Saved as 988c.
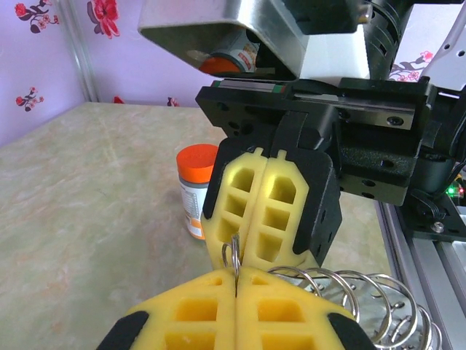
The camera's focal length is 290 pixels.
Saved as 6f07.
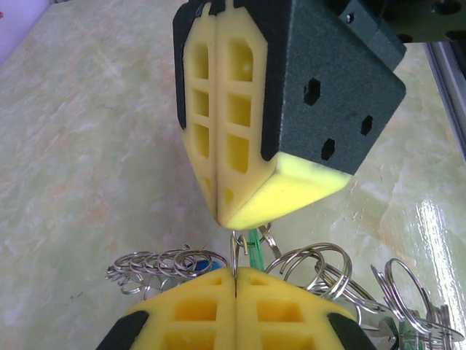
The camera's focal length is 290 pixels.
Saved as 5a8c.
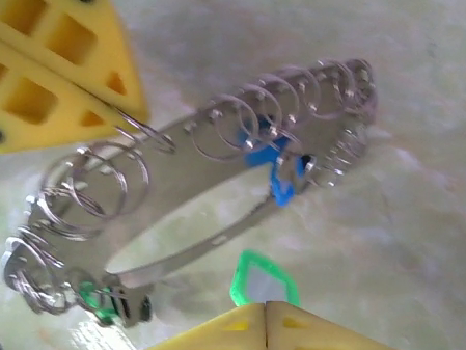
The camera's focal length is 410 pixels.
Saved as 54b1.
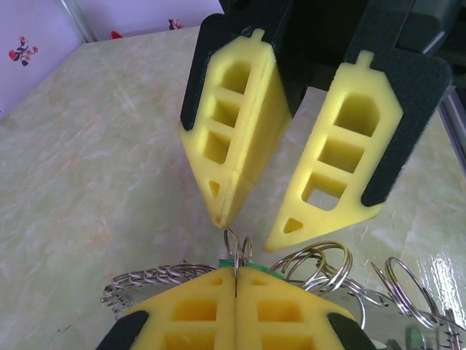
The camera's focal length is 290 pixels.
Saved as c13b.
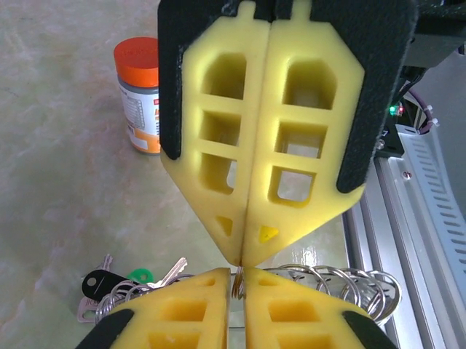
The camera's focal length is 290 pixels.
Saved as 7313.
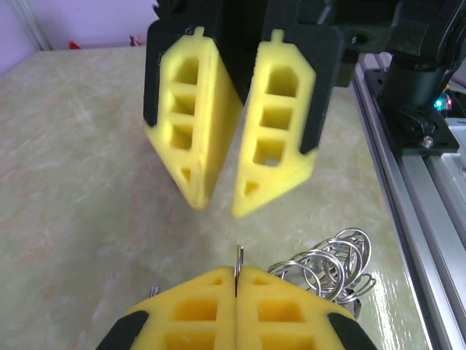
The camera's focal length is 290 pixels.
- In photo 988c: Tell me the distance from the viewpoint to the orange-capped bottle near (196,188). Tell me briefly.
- Roughly 30.1 cm.
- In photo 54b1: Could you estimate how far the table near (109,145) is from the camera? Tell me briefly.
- 40.4 cm or so.
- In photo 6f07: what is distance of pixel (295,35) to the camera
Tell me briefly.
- Approximately 5.6 cm.
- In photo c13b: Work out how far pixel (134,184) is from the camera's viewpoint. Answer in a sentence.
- I'd estimate 28.9 cm.
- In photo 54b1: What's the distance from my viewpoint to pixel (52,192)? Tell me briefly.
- Looks like 36.5 cm.
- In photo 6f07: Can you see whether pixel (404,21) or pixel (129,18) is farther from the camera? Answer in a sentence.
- Pixel (129,18) sits farther back.
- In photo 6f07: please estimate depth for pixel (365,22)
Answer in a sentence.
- The camera is 7.2 cm from pixel (365,22).
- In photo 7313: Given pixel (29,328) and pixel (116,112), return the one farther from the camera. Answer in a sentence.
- My answer is pixel (116,112).
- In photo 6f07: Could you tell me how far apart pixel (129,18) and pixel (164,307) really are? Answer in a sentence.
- The distance is about 59.4 cm.
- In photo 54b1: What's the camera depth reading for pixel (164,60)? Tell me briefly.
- Around 55.1 cm.
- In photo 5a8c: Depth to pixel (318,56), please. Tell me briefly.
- Looks like 28.8 cm.
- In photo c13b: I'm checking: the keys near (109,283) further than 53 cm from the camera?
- no
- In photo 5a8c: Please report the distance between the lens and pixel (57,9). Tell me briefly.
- About 10.1 cm.
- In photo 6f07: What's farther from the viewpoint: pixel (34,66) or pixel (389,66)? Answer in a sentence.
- That's pixel (34,66).
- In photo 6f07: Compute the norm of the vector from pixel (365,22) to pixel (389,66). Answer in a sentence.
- It's about 1.9 cm.
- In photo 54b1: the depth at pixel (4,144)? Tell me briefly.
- 47.1 cm from the camera.
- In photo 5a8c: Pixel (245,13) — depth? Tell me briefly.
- 32.1 cm from the camera.
